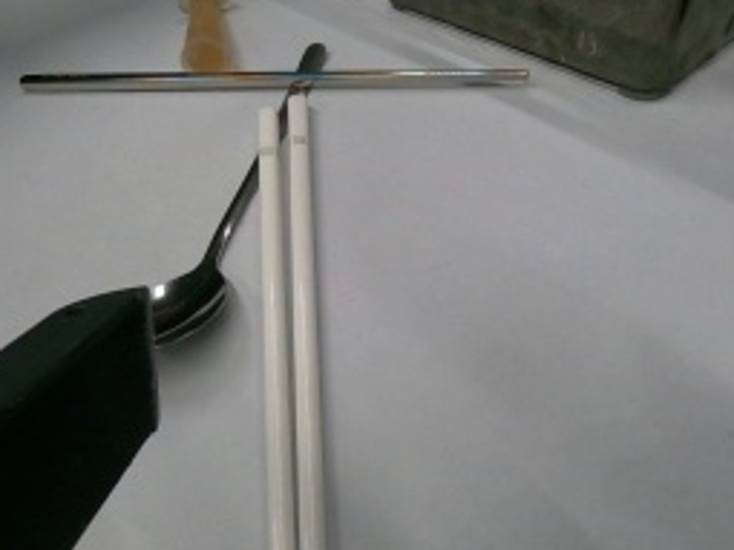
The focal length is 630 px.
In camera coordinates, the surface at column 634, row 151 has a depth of 20 cm.
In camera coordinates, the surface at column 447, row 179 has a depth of 21 cm.
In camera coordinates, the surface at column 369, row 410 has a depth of 16 cm.
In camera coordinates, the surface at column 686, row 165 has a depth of 19 cm.
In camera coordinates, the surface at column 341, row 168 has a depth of 22 cm.
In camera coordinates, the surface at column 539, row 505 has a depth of 13 cm.
